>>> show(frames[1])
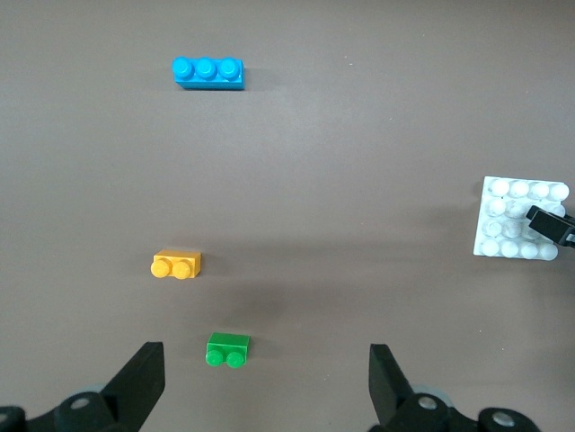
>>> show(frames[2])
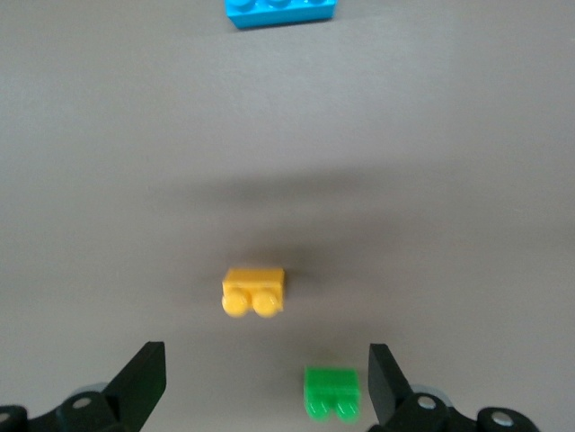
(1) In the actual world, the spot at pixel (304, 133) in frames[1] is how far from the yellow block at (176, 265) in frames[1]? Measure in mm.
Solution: Approximately 274 mm.
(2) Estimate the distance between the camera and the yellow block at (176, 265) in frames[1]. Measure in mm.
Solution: Approximately 509 mm.
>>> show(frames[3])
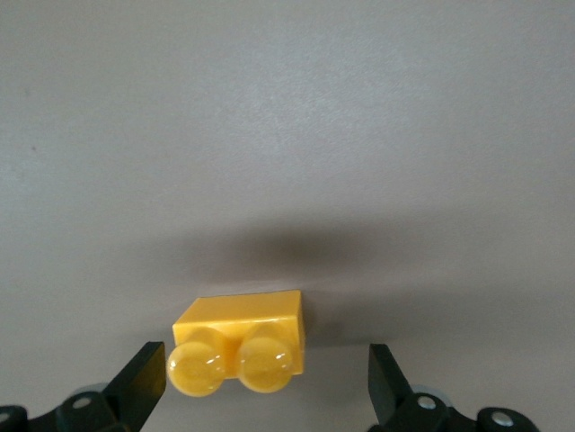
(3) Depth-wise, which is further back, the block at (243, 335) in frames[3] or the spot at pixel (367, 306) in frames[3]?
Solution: The spot at pixel (367, 306) in frames[3].
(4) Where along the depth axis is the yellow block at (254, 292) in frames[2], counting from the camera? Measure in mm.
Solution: Approximately 364 mm.
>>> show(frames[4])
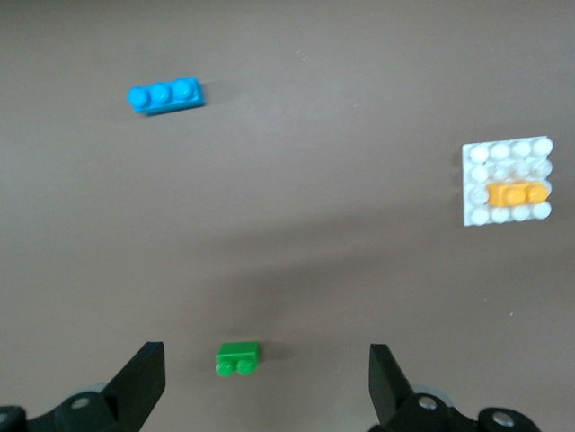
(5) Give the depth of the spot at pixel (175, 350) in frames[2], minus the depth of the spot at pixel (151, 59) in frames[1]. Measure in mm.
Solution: -81 mm.
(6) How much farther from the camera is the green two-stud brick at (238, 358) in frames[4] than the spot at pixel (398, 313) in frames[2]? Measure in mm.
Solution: 148 mm.
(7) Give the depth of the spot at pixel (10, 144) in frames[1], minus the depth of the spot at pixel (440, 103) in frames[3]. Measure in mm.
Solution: 346 mm.
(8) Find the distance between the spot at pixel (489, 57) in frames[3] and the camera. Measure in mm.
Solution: Approximately 177 mm.
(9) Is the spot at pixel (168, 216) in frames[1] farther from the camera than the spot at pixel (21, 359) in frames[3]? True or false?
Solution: True.
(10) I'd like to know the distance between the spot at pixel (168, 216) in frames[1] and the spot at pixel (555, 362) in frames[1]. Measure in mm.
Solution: Approximately 697 mm.
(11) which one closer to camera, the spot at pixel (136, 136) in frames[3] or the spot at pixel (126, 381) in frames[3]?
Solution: The spot at pixel (126, 381) in frames[3].
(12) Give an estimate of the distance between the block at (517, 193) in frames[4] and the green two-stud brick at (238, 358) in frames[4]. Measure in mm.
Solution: Approximately 489 mm.
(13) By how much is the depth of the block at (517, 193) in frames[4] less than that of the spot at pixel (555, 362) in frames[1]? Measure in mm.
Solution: 95 mm.
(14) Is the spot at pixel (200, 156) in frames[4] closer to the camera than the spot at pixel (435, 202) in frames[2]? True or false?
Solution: False.
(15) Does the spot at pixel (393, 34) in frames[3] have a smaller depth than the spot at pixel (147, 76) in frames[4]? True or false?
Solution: True.
